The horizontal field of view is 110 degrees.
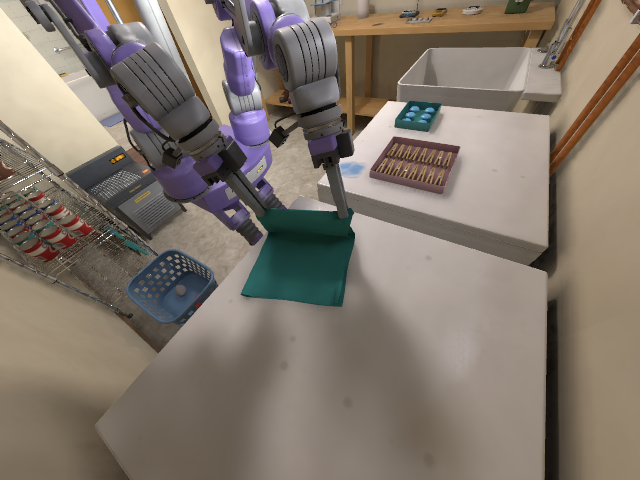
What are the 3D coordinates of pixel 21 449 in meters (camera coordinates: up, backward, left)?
(-0.308, -0.331, 0.439)

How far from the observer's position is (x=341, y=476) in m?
0.289

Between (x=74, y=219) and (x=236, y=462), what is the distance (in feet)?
4.658

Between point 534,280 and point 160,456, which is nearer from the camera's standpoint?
point 160,456

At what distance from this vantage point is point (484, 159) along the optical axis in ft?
2.107

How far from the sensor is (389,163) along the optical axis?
2.236 feet

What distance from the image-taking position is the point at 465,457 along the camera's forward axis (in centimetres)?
28.6

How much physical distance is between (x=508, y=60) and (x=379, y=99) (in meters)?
1.454

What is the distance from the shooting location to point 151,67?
0.896 feet

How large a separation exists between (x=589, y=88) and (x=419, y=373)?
900mm

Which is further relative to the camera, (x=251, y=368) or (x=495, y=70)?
(x=495, y=70)

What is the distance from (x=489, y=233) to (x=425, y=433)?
0.407m

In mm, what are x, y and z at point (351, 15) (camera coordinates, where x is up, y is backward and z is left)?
(2137, -2140, -300)

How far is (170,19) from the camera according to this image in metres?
1.904

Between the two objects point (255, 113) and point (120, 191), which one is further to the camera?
point (120, 191)

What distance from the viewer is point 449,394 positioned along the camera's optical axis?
0.327m

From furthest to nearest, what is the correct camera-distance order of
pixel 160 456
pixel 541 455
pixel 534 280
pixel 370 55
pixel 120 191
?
pixel 370 55 → pixel 120 191 → pixel 534 280 → pixel 160 456 → pixel 541 455

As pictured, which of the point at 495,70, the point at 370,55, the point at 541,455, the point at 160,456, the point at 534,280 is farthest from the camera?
the point at 370,55

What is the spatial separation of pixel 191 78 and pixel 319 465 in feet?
14.419

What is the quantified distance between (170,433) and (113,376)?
1.788 feet

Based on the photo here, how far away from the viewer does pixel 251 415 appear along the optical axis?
1.115 ft

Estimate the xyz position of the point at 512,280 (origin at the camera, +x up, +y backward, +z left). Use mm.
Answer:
(-75, -418, -358)

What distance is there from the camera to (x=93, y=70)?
12.10 inches
